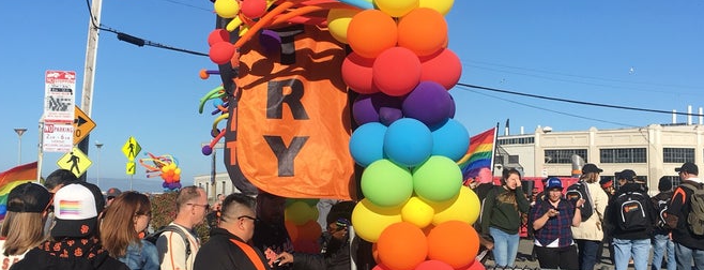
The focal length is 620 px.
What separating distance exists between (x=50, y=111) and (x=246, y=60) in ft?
19.1

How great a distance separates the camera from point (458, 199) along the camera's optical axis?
4351mm

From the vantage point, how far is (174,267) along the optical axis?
4.23m

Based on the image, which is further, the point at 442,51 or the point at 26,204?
the point at 442,51

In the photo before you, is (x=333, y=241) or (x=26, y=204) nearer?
(x=26, y=204)

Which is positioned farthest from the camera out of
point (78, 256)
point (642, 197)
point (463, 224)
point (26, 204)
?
point (642, 197)

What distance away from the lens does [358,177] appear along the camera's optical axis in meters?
4.90

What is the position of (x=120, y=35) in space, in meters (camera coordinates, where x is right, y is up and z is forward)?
(-5.26, 2.25, 14.11)

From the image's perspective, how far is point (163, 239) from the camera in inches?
170

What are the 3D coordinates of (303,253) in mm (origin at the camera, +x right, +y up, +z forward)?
(-400, -971, 5128)

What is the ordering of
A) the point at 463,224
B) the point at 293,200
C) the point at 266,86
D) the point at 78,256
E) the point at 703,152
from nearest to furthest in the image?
the point at 78,256 → the point at 463,224 → the point at 266,86 → the point at 293,200 → the point at 703,152

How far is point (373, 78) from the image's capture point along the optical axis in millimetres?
4192

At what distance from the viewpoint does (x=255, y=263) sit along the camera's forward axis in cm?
360

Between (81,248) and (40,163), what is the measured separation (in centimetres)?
706

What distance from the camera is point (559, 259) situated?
769 centimetres

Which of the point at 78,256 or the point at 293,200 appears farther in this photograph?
the point at 293,200

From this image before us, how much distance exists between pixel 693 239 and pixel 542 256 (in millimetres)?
2407

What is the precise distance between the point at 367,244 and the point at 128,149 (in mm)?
16873

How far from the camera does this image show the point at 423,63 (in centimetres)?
429

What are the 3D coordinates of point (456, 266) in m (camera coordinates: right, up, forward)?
(0.69, -0.87, 4.14)

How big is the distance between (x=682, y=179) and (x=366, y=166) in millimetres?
6607

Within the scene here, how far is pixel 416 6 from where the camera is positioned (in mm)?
4343

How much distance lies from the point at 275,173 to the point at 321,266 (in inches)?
32.9
